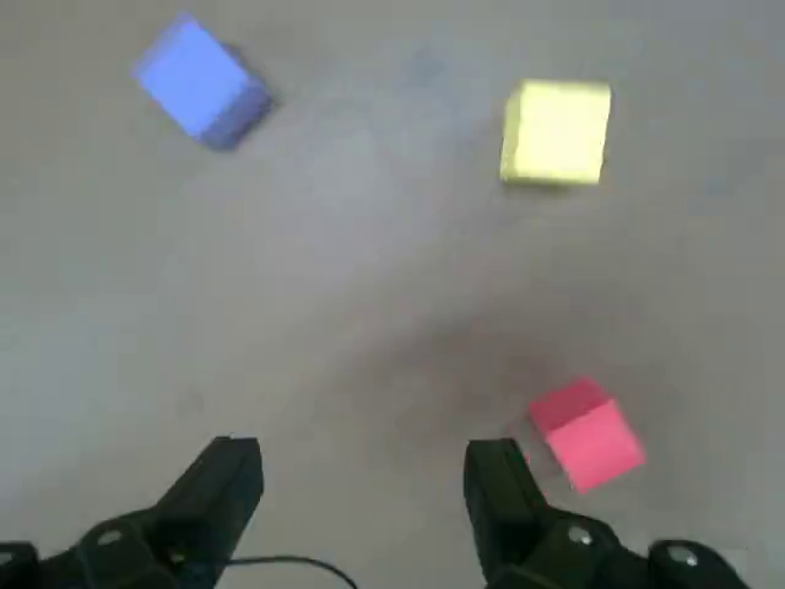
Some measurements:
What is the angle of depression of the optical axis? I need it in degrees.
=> 80
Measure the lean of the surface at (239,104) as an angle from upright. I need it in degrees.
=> 4
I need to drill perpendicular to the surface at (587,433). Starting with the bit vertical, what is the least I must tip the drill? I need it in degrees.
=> 1
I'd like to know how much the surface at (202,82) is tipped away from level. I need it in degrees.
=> 1
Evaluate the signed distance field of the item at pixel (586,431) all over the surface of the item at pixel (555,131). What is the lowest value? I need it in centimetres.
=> 16.6
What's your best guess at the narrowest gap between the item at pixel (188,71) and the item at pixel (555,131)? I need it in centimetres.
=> 18.3
